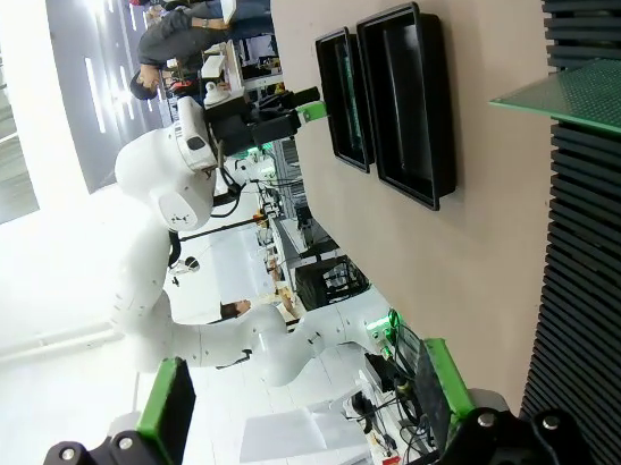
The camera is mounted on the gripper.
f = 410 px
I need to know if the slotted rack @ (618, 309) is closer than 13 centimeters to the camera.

no

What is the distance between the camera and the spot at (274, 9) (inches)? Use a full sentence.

The estimated depth of the spot at (274, 9) from the camera is 35.9 inches.

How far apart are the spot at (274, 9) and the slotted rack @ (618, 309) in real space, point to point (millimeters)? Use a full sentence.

The slotted rack @ (618, 309) lies at a distance from the spot at (274, 9) of about 976 millimeters.

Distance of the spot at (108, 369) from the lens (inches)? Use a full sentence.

In this image, the depth of the spot at (108, 369) is roughly 156.9 inches.

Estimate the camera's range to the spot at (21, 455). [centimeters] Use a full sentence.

The spot at (21, 455) appears at a camera distance of 271.9 centimeters.

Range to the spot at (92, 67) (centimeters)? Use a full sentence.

The camera is separated from the spot at (92, 67) by 442.8 centimeters.

